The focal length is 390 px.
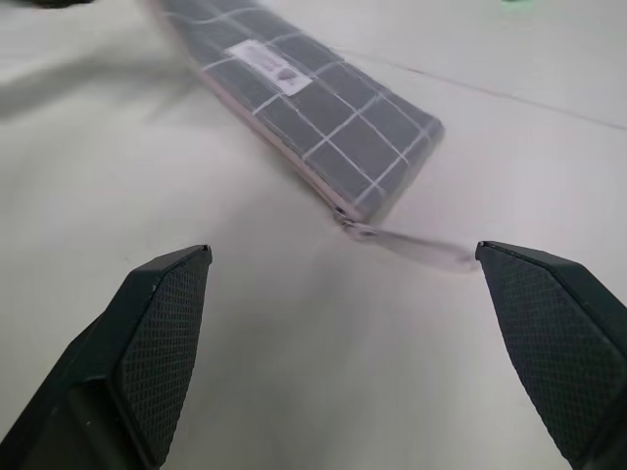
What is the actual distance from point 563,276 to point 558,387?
0.066 feet

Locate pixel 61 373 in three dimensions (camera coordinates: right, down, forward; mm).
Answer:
(-36, 20, 56)

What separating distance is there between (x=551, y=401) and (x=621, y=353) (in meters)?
0.020

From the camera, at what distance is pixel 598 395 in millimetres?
61

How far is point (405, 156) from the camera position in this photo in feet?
0.821

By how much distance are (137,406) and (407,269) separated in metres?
0.168

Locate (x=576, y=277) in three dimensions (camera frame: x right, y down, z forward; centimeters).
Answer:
(5.1, 0.8, 7.2)

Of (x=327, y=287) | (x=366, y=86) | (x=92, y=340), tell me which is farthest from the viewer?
(x=366, y=86)

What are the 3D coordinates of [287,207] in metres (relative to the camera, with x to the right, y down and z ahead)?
(-0.013, -0.017, 0.241)

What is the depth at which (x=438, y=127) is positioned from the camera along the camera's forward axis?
0.286 m

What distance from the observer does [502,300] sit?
91 mm

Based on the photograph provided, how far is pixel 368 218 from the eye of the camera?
224 millimetres

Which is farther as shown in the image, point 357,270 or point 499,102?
point 499,102

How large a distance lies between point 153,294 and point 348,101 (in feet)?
0.738

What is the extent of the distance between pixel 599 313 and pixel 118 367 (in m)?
0.077

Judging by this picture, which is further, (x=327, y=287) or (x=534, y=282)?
(x=327, y=287)

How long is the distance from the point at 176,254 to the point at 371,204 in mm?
144

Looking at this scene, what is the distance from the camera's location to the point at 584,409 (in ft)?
0.208

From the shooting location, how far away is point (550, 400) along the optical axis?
7.2 cm

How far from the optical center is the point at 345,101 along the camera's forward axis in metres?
0.261

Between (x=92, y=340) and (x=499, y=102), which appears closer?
(x=92, y=340)

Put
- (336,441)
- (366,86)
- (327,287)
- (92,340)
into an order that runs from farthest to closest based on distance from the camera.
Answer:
(366,86), (327,287), (336,441), (92,340)

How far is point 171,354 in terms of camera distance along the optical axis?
2.89 inches
